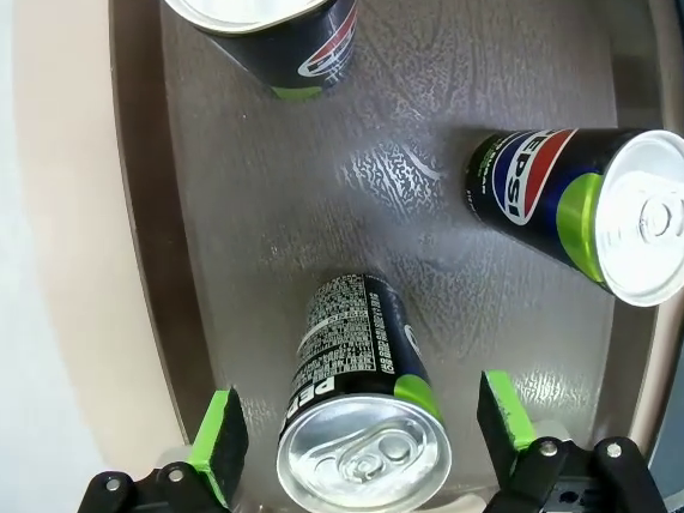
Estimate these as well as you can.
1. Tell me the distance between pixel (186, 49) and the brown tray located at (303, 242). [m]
That's roughly 0.12 m.
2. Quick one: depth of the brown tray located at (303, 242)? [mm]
Close to 222 mm.
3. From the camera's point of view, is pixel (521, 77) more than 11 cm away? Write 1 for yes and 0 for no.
1
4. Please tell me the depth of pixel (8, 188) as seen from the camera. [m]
I'd say 0.21 m.
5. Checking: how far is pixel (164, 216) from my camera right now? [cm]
I'd say 21 cm.
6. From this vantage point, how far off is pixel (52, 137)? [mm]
Pixel (52, 137) sits about 207 mm away.
